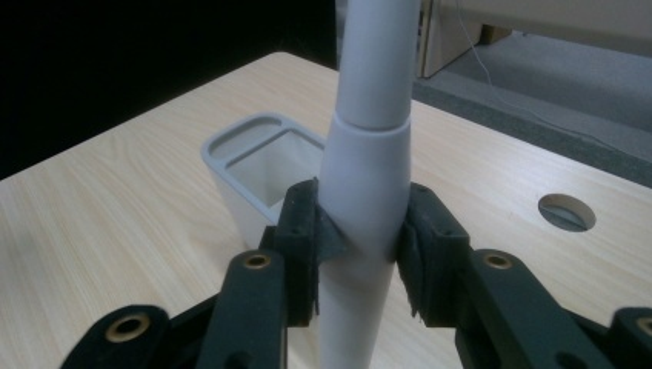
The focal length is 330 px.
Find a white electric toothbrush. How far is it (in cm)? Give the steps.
Position in the image: (368, 168)
Edges: (318, 181), (407, 186)
Size in the image = √((407 − 318)² + (186 − 181)²) = 89 px
Real size ≈ 2.3 cm
Distance = focal length × real size / size in the image = 330 × 2.3 / 89 = 8.5 cm
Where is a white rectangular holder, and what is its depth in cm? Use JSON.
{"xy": [257, 165], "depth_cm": 27.9}
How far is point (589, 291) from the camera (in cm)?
27.6
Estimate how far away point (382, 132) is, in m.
0.08
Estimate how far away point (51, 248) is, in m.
0.35
